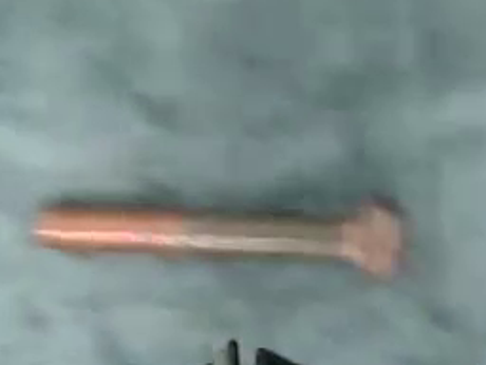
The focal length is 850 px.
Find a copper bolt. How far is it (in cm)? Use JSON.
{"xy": [211, 230], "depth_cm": 17.9}
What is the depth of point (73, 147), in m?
0.180
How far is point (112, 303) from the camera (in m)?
0.183
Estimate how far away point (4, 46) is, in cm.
17.7
